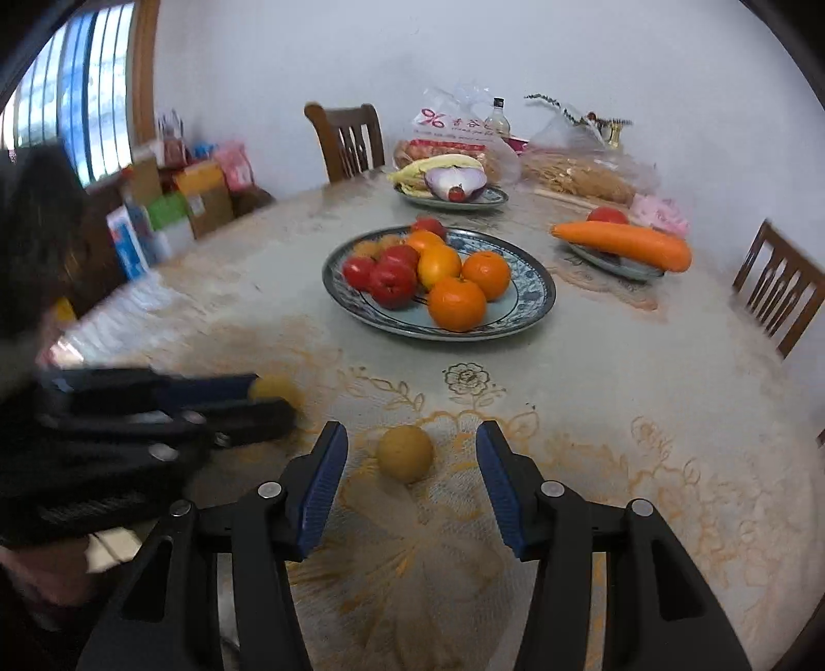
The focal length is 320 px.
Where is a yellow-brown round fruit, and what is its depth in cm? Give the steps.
Location: (405, 448)
Opposite edges: (379, 441), (431, 464)
Apparent size = √((431 − 379)² + (464 − 441)²) = 57 px
True size ≈ 2.2 cm
Distance from the camera = focal length × true size ÷ apparent size = 320 × 2.2 ÷ 57 = 12.4 cm
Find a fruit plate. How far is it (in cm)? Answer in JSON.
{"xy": [528, 299], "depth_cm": 22.1}
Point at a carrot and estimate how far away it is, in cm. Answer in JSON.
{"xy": [645, 245], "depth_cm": 26.6}
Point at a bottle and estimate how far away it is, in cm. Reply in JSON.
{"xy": [496, 122], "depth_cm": 71.4}
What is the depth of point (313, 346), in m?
0.19
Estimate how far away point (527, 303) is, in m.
0.22
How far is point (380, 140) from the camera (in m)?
0.98
